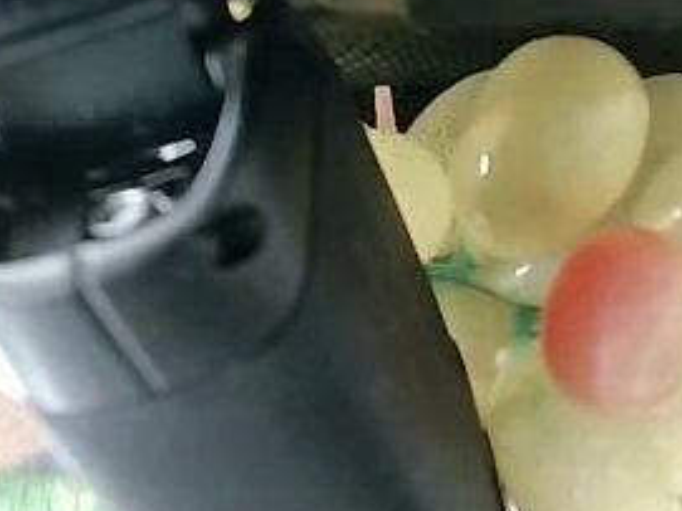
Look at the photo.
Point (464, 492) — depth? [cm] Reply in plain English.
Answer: The range from the camera to point (464, 492) is 7.6 cm.
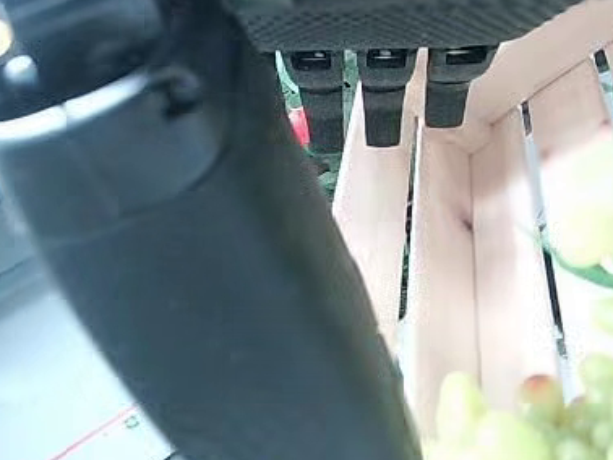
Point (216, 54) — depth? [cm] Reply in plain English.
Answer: The range from the camera to point (216, 54) is 4.6 cm.
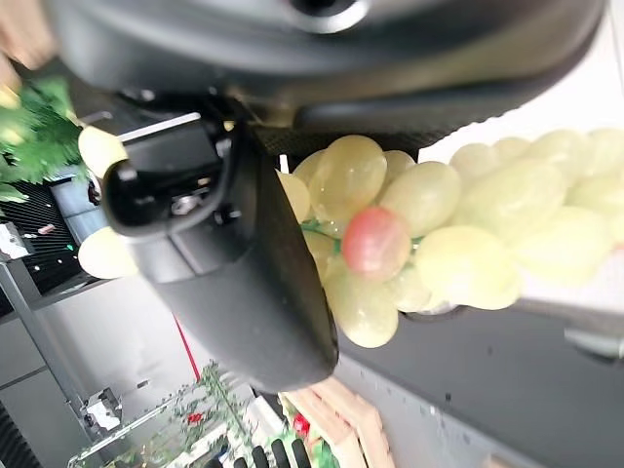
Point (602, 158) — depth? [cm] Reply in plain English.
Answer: The range from the camera to point (602, 158) is 9.4 cm.
